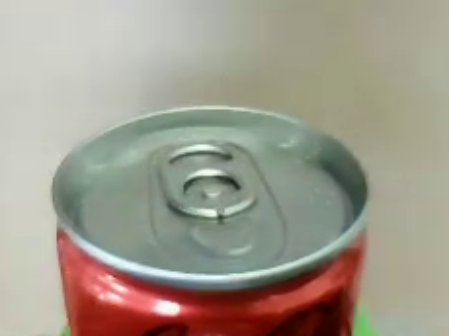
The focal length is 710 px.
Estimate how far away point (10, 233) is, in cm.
21.8
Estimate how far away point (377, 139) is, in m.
0.203
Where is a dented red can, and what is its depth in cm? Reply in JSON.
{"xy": [211, 305], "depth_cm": 10.0}
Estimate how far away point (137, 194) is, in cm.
11.5
